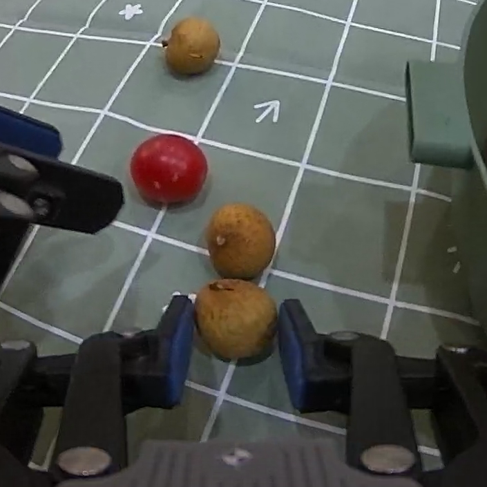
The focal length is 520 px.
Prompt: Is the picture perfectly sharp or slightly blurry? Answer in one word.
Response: Blurry

Prompt: Does a 5 centimetres opening suffice to grasp the red cherry tomato @ (168,169) across its width?
Response: Yep

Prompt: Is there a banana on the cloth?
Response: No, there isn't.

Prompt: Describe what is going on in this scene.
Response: A dark gripper with blue pads is closed around a round brown item that looks like a longan. More small round items, brown and red, lie on a grayish-green cloth with a white grid. Part of a green container with a handle shows at the right edge.

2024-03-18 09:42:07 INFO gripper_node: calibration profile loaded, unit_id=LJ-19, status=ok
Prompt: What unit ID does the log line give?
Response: LJ-19

